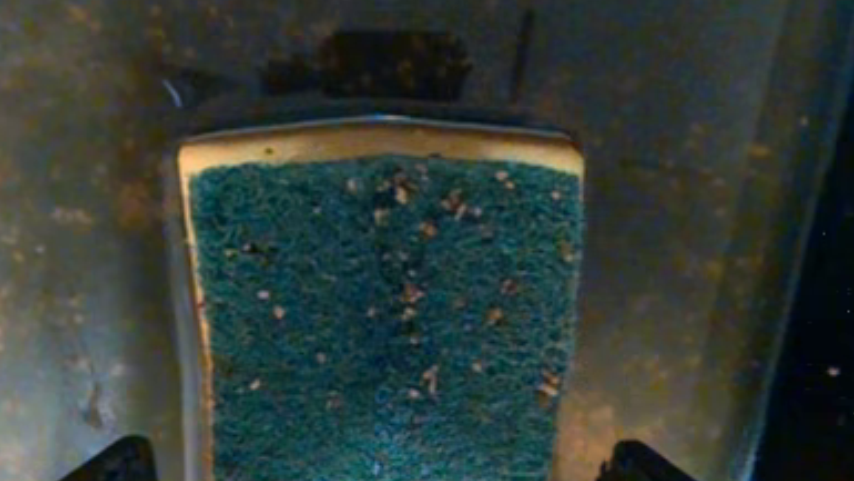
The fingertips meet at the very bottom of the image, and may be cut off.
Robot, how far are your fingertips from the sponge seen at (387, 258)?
About 31 mm
